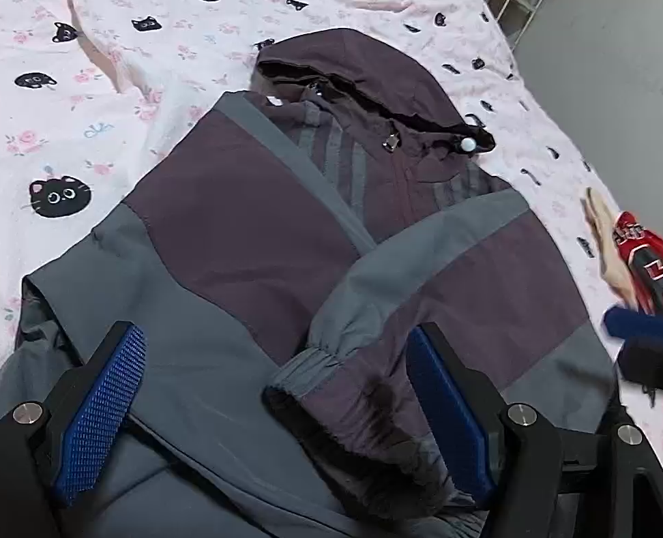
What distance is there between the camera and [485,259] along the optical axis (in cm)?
23.9

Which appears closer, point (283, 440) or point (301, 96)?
point (283, 440)

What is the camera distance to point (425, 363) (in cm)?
10.5

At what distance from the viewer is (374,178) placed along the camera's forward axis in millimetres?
270

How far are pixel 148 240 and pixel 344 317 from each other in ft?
0.266

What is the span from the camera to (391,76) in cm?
38.1

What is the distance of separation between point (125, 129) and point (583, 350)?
314mm

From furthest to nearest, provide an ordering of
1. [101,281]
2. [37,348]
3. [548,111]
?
[548,111] → [101,281] → [37,348]

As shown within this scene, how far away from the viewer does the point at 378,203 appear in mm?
255

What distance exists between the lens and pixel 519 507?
0.180 feet

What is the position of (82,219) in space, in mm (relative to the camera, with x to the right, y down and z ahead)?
(-115, -21, 168)

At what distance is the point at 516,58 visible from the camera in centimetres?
182.7

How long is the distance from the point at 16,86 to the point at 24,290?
0.194m

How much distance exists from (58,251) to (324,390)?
0.125 meters

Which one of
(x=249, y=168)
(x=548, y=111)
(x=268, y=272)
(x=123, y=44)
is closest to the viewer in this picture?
(x=268, y=272)

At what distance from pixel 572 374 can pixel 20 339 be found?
0.866 feet

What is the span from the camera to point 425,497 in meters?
0.116

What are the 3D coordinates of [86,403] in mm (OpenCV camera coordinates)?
(-49, 30, 73)

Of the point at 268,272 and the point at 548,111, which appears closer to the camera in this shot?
the point at 268,272

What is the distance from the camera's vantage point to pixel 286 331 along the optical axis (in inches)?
6.20

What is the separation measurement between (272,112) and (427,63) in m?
0.451

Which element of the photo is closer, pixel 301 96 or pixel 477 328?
pixel 477 328

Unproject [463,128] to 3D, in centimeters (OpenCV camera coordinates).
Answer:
(12.9, -12.9, 37.0)
